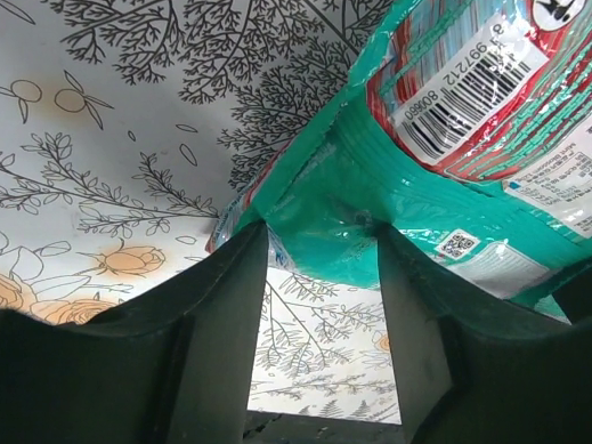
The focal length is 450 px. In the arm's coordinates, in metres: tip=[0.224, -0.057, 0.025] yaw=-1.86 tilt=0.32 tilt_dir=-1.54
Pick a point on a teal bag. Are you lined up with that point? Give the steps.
Teal bag: at (510, 123)
Where the gripper would land: (321, 232)
Offset right in the picture ≈ 0.044 m
Offset up in the picture ≈ 0.050 m
Picture right, in the arm's axes = (cos(yaw), sin(yaw)) = (cos(-1.86), sin(-1.86)) = (-0.285, -0.958)
Picture up, in the arm's axes = (-sin(yaw), cos(yaw)) = (0.958, -0.285)
Move = offset right · picture right + offset up · picture up = 0.044 · (-0.285, -0.958) + 0.050 · (0.958, -0.285) = (0.035, -0.056) m
Target = tip + move = (0.224, -0.057) + (0.035, -0.056) = (0.259, -0.113) m
Length of the move = √(0.035² + (-0.056)²) = 0.066 m
Lined up (within 0.02 m)? 0.066 ≥ 0.02, so no
